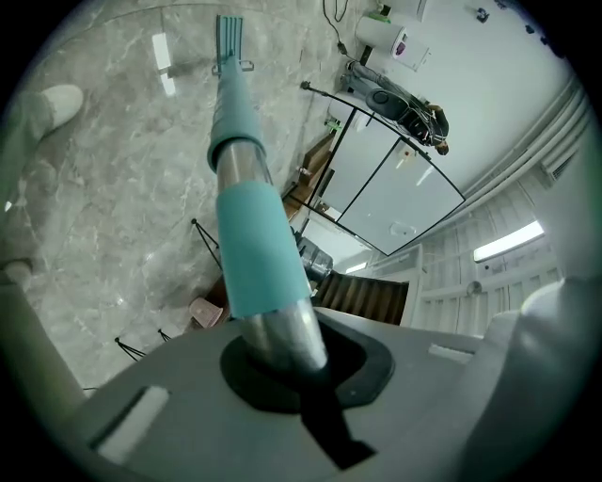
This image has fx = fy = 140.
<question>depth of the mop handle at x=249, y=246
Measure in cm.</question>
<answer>6.9 cm</answer>
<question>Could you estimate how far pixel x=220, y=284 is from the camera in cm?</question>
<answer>136.2 cm</answer>
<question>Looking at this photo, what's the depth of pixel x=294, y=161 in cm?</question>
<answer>161.8 cm</answer>
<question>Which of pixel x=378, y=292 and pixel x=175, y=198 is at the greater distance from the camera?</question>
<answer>pixel x=378, y=292</answer>
